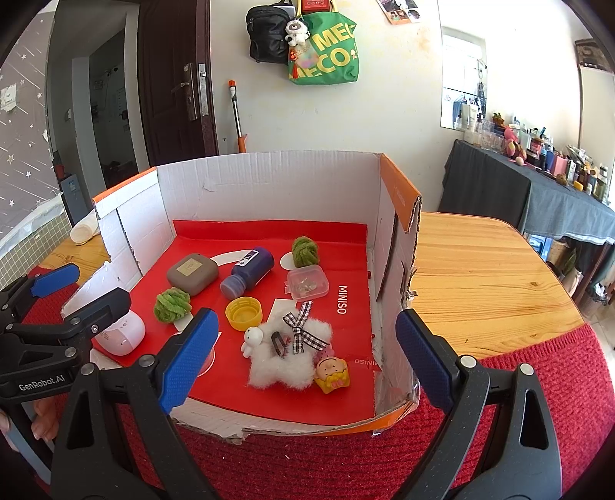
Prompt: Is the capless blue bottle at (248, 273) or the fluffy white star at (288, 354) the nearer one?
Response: In this photo, of the capless blue bottle at (248, 273) and the fluffy white star at (288, 354), the one closer to the camera is the fluffy white star.

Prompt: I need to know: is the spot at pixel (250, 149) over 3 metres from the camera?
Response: nope

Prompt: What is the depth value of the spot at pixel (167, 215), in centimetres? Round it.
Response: The estimated depth of the spot at pixel (167, 215) from the camera is 28 centimetres.

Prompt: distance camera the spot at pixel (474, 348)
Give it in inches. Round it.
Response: In this image, the depth of the spot at pixel (474, 348) is roughly 6 inches.

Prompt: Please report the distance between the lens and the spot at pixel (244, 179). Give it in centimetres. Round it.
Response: From where the picture was taken, the spot at pixel (244, 179) is about 25 centimetres away.

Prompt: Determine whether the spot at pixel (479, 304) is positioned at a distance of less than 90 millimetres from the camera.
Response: nope

